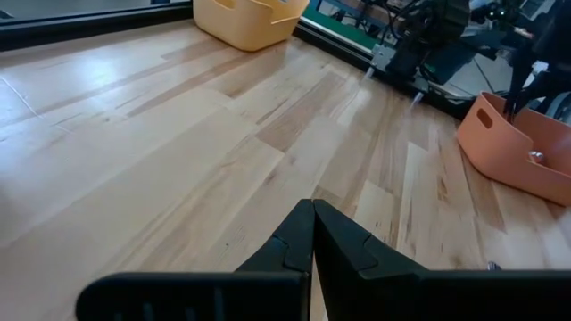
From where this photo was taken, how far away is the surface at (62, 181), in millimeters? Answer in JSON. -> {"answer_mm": 195}
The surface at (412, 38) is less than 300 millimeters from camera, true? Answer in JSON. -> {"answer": false}
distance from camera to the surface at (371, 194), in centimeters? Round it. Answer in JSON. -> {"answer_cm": 30}
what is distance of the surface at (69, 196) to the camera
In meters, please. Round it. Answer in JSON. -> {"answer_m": 0.19}
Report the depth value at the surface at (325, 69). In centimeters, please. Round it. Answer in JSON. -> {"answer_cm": 52}
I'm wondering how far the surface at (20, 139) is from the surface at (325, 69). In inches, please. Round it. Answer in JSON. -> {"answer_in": 17}
